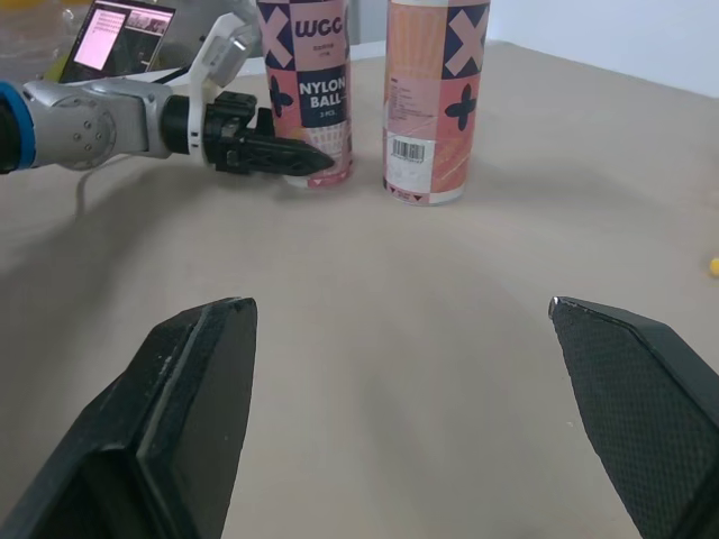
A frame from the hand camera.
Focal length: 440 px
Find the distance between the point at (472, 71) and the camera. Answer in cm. 29.2 cm
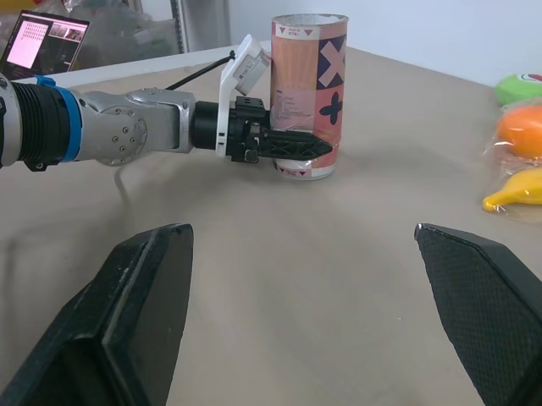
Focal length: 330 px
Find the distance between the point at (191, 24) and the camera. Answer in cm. 115.7 cm
